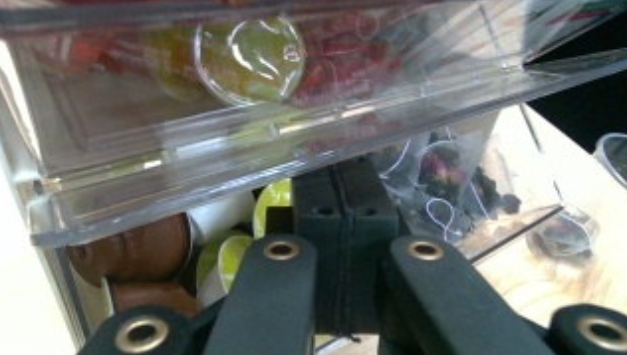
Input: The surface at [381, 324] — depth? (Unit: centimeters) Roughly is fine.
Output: 8 cm
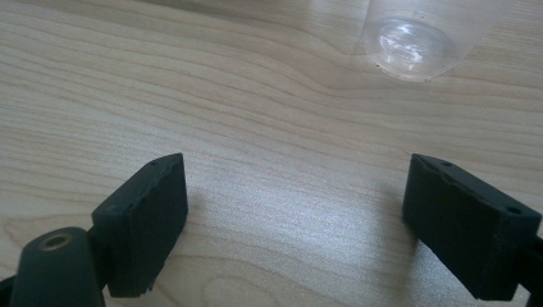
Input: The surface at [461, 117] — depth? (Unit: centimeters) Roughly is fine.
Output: 12 cm
